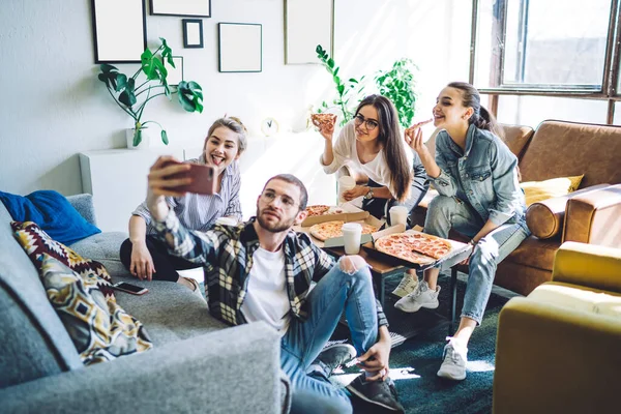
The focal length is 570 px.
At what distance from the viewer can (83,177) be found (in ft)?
11.8

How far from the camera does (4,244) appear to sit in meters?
1.48

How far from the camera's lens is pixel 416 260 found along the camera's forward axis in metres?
2.24

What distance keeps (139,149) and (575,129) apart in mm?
2679

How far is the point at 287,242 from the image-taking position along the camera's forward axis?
1.86 m

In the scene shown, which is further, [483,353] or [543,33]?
[543,33]

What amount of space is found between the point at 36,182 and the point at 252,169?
56.3 inches

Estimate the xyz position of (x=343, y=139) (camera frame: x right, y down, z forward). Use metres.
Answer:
(0.18, -0.38, 3.18)

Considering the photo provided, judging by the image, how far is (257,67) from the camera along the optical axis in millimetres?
4227

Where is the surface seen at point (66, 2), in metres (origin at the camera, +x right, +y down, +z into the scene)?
(-1.46, -1.22, 3.38)

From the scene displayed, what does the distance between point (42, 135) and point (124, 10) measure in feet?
3.03

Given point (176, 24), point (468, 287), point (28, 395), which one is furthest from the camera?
point (176, 24)

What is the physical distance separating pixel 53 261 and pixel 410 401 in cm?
135

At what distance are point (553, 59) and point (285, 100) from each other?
207 centimetres

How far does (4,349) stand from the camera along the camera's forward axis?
116 centimetres

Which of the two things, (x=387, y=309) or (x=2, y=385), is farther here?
(x=387, y=309)

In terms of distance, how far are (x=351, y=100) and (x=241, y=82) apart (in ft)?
3.39

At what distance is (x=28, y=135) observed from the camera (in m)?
3.42

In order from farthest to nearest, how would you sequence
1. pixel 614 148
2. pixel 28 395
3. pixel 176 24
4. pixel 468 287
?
pixel 176 24 > pixel 614 148 > pixel 468 287 > pixel 28 395

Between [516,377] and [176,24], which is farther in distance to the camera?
[176,24]

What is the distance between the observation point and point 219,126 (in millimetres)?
2457

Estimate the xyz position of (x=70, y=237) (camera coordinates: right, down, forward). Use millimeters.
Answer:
(-1126, 143, 2656)

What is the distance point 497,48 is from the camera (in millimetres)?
4621
